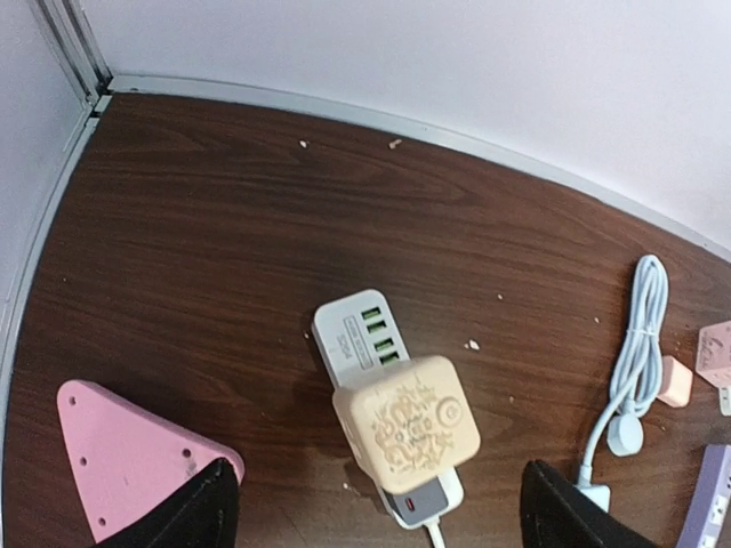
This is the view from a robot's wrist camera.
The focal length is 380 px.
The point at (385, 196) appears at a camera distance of 30.7cm.
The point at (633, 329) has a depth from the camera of 31.1cm.
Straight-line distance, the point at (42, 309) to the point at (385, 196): 29.6cm.
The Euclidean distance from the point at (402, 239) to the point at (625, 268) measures 24.9cm.
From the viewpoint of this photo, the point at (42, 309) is 22.2cm away.
